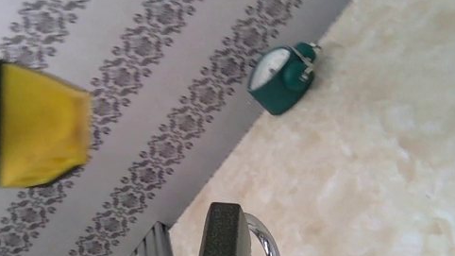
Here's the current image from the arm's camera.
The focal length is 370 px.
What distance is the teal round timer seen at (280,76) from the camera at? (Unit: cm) I'd say 49.2 cm.
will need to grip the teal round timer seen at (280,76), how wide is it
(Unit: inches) Maybe 4.2 in.
